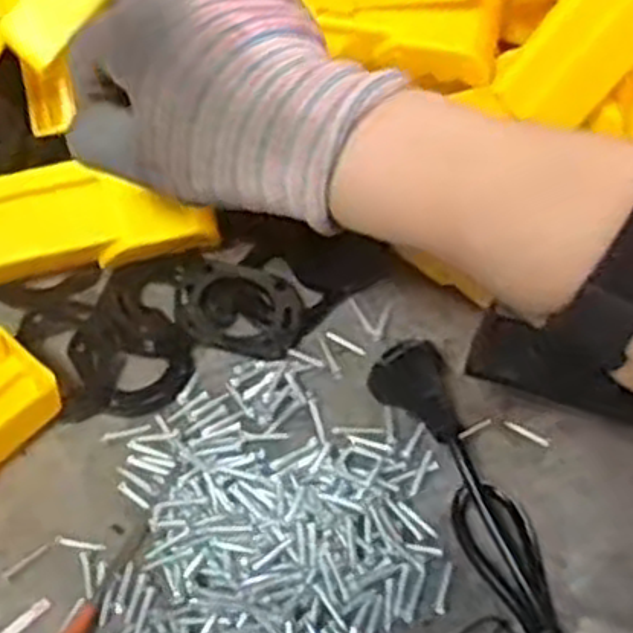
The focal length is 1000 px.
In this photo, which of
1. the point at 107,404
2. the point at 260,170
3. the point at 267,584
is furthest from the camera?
the point at 107,404

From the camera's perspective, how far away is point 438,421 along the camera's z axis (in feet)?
1.39

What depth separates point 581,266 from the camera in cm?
32.2

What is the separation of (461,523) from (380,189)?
0.505ft

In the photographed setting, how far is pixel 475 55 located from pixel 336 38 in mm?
67

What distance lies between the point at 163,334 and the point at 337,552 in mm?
134

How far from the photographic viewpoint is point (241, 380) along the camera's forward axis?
0.45 meters

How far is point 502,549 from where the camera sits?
0.41m

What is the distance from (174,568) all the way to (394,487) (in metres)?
0.10

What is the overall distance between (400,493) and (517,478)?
5.3 centimetres

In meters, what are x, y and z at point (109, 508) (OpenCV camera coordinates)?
(-0.088, 0.081, 0.413)

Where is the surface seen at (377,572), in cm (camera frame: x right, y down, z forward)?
(2.5, 10.4, 40.3)

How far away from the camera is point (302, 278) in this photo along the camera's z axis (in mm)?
484

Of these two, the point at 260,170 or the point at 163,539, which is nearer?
the point at 260,170

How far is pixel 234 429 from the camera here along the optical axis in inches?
17.26

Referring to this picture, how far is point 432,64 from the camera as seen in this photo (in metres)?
0.52

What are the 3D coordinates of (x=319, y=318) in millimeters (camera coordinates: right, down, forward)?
(1, 1, 476)

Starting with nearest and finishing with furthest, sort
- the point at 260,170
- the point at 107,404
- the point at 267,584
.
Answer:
the point at 260,170
the point at 267,584
the point at 107,404

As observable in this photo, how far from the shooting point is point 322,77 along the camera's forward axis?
344 mm

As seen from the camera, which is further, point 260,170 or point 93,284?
point 93,284

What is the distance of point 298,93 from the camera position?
0.34 m

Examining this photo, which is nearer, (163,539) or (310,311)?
(163,539)

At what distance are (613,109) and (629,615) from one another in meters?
0.22
